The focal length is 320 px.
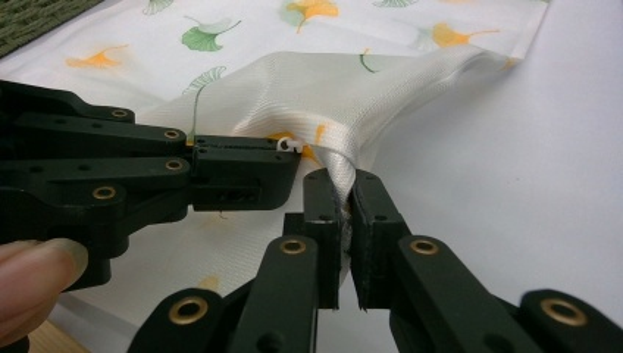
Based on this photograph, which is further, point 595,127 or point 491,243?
point 595,127

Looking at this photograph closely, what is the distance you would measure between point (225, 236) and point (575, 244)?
0.187m

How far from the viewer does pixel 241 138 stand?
11.0 centimetres

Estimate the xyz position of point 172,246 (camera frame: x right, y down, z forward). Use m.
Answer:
(-0.077, 0.039, 0.178)

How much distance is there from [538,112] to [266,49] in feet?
0.731

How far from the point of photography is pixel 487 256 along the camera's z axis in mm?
165

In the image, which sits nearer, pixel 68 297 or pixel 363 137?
pixel 363 137

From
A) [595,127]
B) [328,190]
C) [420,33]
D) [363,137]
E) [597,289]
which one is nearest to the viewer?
[328,190]

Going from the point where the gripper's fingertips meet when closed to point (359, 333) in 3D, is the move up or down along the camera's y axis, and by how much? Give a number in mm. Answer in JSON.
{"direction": "down", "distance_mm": 65}

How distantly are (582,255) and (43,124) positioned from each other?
0.240m

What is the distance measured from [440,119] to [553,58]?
0.125m

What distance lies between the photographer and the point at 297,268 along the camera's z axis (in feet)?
0.208

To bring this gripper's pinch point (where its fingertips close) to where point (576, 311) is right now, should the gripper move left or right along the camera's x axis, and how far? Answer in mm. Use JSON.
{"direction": "right", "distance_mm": 36}

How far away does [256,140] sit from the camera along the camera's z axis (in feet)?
0.362

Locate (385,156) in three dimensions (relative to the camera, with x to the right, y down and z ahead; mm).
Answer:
(48, -13, 207)

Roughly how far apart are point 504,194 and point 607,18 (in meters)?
0.239

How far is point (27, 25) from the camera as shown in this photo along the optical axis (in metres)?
0.320

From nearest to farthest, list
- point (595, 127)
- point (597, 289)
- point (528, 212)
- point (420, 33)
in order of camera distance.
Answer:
point (597, 289)
point (528, 212)
point (595, 127)
point (420, 33)

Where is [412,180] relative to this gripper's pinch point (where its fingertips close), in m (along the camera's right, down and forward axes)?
(0.053, -0.004, 0.083)

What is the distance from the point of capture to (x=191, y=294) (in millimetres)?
58

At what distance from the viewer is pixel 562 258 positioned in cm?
16.3

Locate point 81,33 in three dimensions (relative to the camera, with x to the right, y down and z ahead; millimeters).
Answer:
(-238, -149, 329)

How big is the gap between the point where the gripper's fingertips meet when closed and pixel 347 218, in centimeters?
2.1

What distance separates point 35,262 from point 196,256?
0.103m

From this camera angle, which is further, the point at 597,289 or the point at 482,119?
the point at 482,119

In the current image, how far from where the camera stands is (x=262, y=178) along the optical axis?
0.102 m

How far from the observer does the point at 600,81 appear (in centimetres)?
23.9
